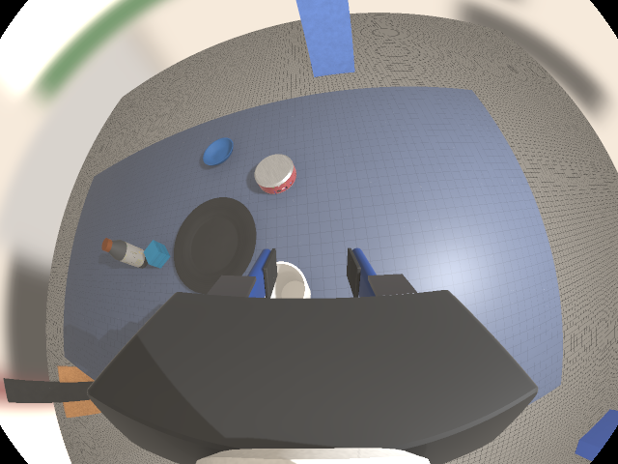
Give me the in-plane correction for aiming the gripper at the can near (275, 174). Left by 7.1 centimetres; up by 5.4 centimetres.
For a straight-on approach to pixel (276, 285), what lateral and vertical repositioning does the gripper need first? Left by 5.7 centimetres; down by 12.3 centimetres.
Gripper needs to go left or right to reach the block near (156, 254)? Left.
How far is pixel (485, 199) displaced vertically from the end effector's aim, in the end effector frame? Up by 2.7 centimetres.
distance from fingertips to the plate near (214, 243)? 35.9 centimetres.
